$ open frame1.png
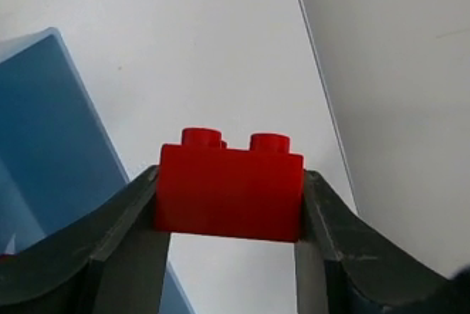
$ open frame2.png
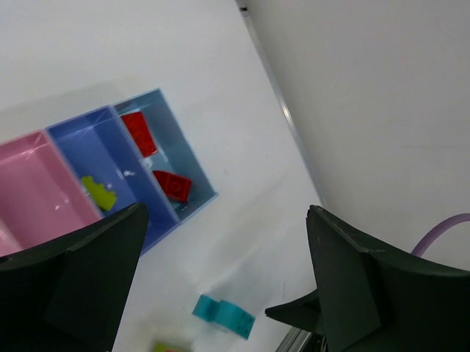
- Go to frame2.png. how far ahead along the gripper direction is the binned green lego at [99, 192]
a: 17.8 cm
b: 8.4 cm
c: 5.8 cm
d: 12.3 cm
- d
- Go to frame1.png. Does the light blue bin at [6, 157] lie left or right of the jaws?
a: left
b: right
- a
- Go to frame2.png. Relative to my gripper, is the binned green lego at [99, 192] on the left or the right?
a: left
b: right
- a
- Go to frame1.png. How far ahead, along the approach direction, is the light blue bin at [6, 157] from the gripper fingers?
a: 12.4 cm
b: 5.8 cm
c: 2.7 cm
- b
